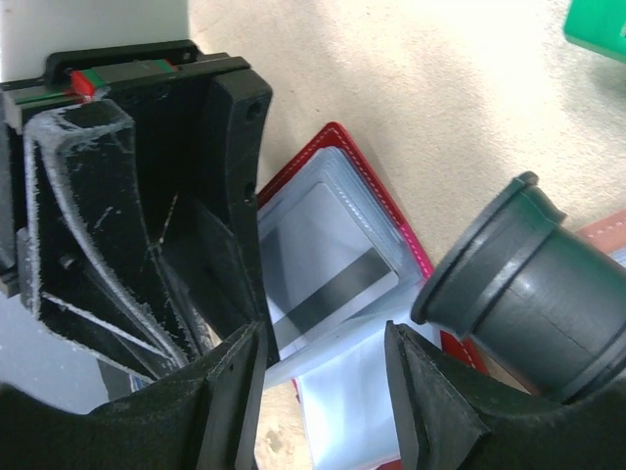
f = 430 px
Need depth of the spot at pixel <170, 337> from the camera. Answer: 14.3 centimetres.
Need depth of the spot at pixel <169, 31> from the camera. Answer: 13.7 centimetres.
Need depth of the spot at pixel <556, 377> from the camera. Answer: 9.7 centimetres.
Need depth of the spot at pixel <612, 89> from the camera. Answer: 13.7 centimetres.
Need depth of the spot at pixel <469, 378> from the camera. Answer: 8.8 centimetres.
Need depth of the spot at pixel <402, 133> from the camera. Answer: 18.5 centimetres.
